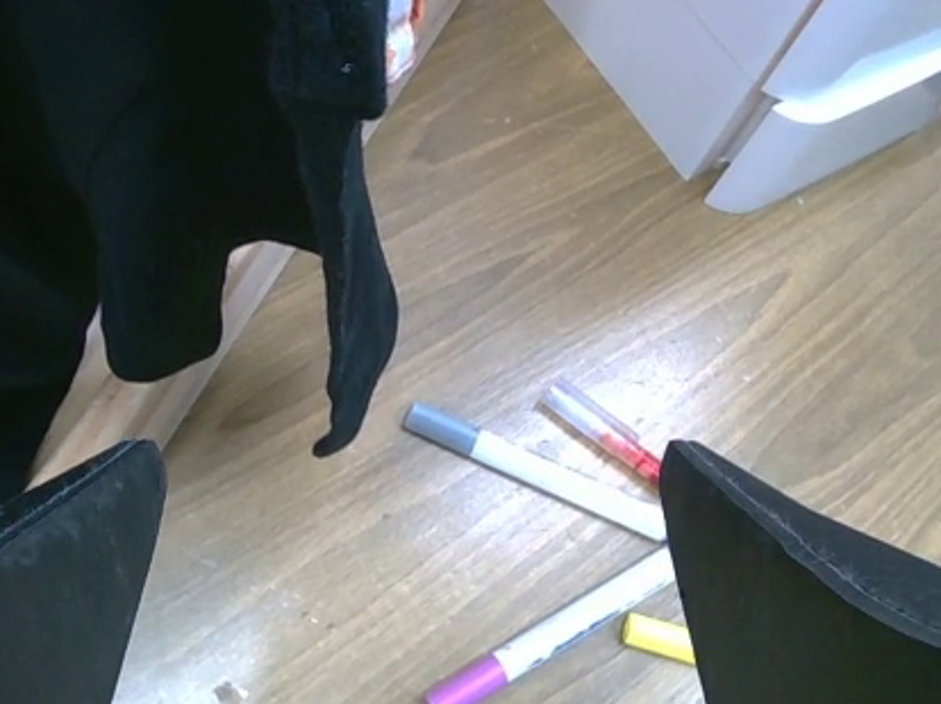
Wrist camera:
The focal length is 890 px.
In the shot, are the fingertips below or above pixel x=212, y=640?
The fingertips appear above pixel x=212, y=640 in the shot.
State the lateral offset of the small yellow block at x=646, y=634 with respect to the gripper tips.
Best guess: 84 mm right.
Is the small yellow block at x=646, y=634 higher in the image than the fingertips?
No.
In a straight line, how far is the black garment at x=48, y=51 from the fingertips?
It's 113 mm.
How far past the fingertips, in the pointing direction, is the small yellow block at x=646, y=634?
The small yellow block at x=646, y=634 is 56 mm ahead.
